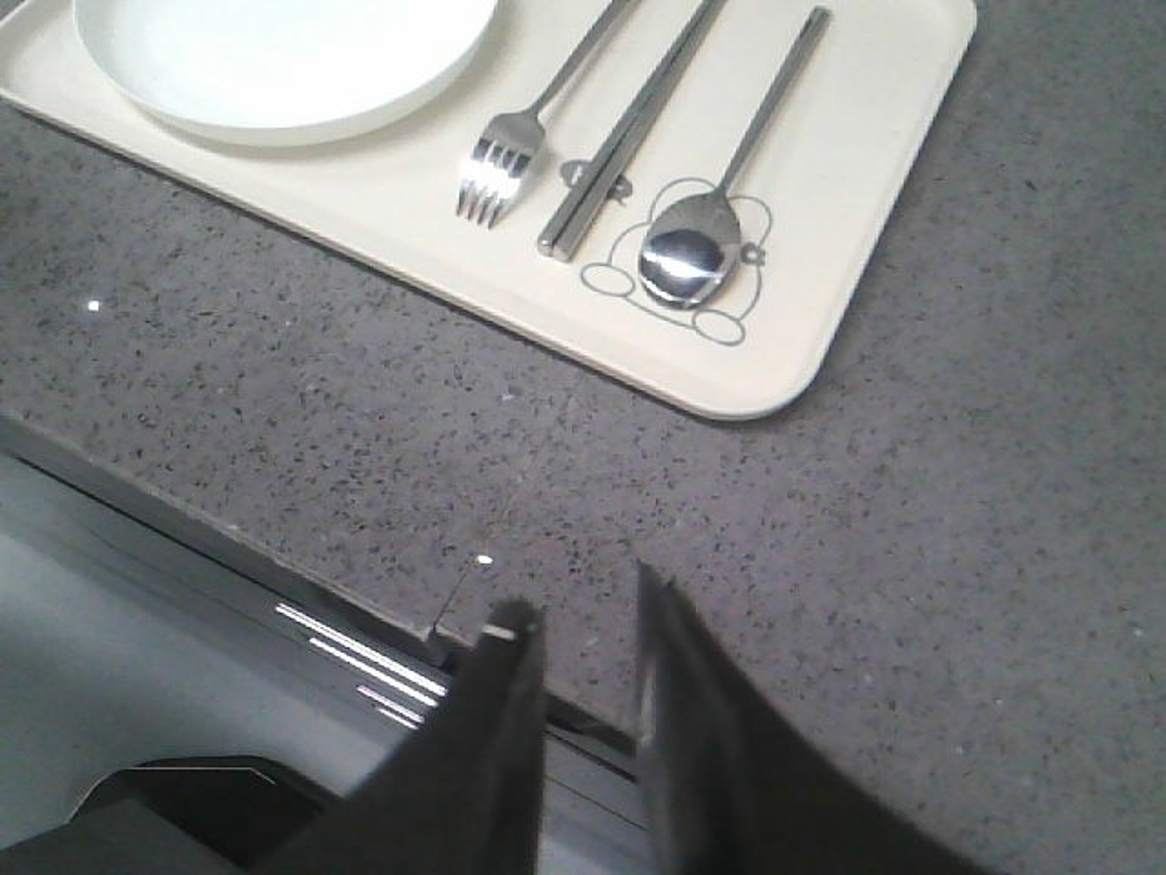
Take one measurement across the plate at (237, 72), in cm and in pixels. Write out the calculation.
True size ≈ 15.0 cm
Opposite edges: (104, 72), (458, 72)
Apparent size = 458 − 104 = 354 px
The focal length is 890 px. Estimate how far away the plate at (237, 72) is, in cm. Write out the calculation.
Distance = focal length × true size ÷ apparent size = 890 × 15.0 ÷ 354 = 37.7 cm
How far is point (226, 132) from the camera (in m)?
0.357
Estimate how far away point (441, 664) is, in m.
0.296
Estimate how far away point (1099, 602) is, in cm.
29.0
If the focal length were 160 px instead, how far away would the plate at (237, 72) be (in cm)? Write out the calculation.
Distance = focal length × true size ÷ apparent size = 160 × 15.0 ÷ 354 = 6.8 cm
